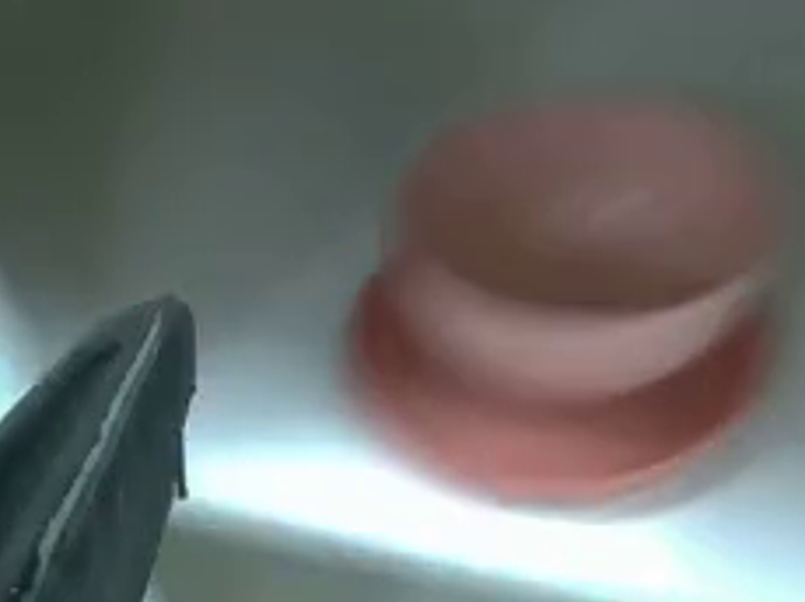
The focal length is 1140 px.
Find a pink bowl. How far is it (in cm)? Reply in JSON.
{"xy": [589, 218], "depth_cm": 48.2}
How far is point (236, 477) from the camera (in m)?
0.444
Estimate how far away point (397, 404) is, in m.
0.446
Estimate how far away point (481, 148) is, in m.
0.473
